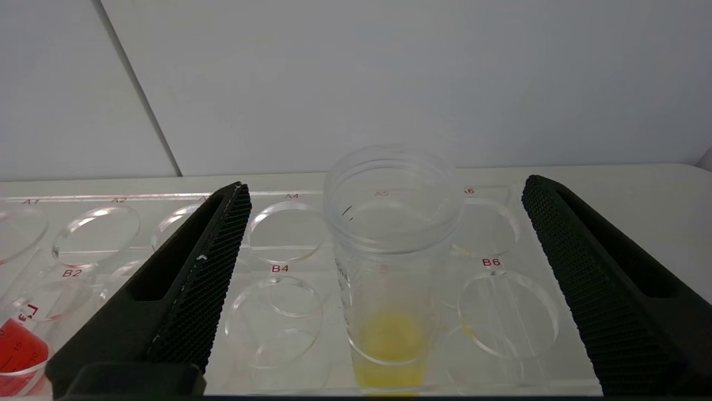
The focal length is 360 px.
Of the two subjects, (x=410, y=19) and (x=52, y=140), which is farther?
(x=52, y=140)

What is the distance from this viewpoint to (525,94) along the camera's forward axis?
23.4cm

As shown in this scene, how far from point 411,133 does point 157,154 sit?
0.183m

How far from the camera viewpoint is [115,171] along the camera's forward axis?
0.888 ft

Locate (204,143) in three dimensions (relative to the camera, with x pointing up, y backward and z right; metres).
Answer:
(0.043, -0.254, -0.108)

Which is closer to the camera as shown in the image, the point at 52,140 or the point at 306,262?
the point at 306,262

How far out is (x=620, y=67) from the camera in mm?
222

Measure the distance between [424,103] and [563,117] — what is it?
3.84 inches

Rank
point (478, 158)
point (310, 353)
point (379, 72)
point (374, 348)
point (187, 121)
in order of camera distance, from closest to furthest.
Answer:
point (374, 348)
point (310, 353)
point (379, 72)
point (187, 121)
point (478, 158)

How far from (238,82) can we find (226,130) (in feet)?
0.124

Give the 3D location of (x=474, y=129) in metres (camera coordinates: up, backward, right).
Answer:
(0.053, -0.251, 0.080)

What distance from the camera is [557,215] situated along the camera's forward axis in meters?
0.104

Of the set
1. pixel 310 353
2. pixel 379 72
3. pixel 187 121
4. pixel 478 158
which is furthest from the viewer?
pixel 478 158

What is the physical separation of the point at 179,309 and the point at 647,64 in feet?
0.926

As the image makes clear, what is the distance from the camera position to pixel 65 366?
0.205 ft

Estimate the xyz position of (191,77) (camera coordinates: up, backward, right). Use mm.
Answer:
(78, -220, -102)

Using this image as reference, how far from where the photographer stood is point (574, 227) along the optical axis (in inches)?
3.73

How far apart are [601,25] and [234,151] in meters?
0.242

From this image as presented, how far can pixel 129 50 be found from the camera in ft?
0.679

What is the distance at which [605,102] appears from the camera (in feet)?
0.783

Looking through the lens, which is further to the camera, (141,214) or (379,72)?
(141,214)

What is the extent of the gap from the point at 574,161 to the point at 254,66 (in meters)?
0.238

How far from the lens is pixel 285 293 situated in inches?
7.34
